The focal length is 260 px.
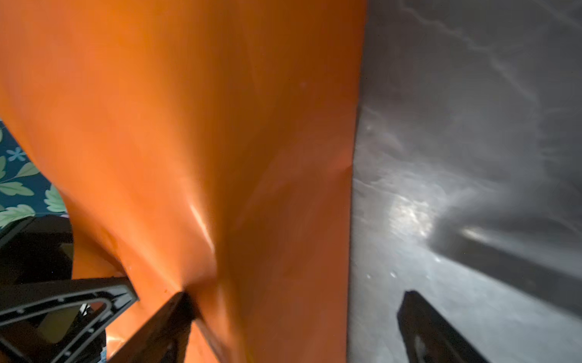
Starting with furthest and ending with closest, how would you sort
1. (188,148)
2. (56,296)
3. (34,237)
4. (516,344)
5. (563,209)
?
(34,237) → (56,296) → (516,344) → (563,209) → (188,148)

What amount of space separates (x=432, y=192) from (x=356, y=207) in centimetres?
3.5

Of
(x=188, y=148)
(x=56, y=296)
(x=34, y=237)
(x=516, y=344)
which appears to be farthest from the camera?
(x=34, y=237)

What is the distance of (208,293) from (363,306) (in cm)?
9.3

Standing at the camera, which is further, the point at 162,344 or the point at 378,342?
the point at 378,342

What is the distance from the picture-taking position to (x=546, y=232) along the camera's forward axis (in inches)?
3.27

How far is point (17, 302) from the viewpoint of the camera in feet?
0.44

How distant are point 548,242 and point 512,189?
1.9 cm

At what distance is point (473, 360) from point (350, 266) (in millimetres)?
76

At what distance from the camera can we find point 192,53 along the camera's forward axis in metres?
0.05

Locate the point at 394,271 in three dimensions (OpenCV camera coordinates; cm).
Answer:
(4.9, 4.0, 12.5)

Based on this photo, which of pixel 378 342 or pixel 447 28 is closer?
pixel 447 28

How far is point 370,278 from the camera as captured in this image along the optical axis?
0.14m

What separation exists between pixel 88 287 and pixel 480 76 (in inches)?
7.88

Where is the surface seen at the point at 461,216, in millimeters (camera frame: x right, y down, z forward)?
(64, 12, 97)

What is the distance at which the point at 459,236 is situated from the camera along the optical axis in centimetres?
10.1

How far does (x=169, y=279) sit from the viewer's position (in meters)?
0.10

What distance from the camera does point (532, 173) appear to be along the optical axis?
3.13 inches

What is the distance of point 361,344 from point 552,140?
0.443 ft

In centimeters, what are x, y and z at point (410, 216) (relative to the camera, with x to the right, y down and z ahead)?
(5.1, 1.4, 11.0)

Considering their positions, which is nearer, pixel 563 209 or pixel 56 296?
pixel 563 209

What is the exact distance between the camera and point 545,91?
0.07 meters

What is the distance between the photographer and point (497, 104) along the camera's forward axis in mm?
78
